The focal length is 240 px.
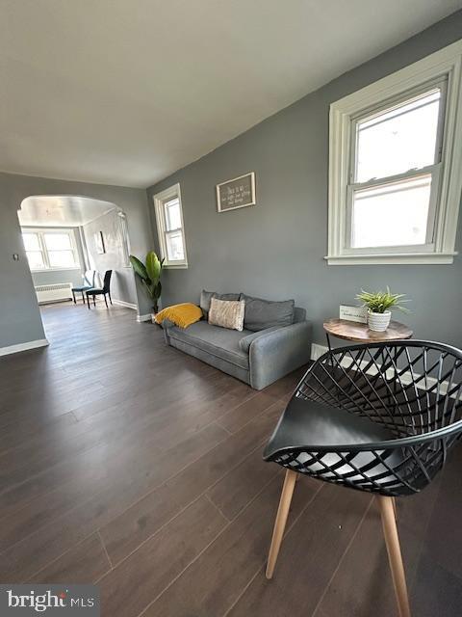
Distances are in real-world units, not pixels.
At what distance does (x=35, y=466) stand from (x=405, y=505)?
2.09 metres

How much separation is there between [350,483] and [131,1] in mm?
2437

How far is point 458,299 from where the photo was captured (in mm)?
1732

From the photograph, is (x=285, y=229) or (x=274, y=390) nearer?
(x=274, y=390)

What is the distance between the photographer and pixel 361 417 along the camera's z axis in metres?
1.10

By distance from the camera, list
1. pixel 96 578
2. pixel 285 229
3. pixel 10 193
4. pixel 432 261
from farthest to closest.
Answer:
pixel 10 193
pixel 285 229
pixel 432 261
pixel 96 578

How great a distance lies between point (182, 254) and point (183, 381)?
8.58 feet

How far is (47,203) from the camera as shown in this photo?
16.6ft

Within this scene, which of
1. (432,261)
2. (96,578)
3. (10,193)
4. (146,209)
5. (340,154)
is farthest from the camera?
(146,209)

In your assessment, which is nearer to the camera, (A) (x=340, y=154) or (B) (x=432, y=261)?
(B) (x=432, y=261)

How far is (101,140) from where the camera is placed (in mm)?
2703

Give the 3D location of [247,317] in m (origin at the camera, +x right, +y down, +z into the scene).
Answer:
(0.20, 0.11, 2.78)

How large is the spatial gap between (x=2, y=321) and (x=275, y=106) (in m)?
4.45

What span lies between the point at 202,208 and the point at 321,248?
1.99 m

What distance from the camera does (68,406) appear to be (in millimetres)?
2094

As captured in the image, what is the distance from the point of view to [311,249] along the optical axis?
2.45 meters

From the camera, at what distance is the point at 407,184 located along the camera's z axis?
186 cm

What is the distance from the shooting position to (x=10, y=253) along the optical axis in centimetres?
343

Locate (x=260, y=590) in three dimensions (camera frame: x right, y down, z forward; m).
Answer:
(0.11, 1.03, 0.88)

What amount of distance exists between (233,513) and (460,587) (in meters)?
0.86

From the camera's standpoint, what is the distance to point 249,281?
3.14m

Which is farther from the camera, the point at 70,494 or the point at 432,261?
the point at 432,261

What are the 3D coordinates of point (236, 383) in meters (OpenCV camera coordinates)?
(0.05, 0.72, 2.30)
